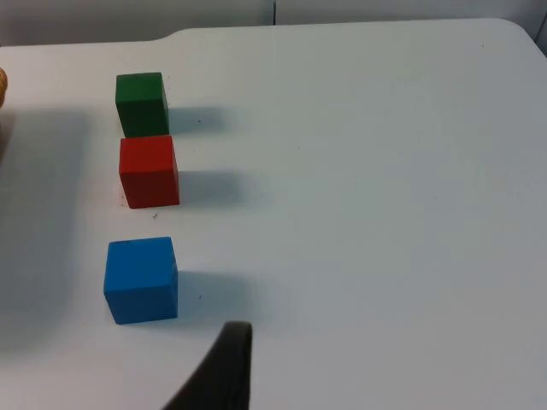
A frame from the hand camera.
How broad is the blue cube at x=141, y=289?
2.1 in
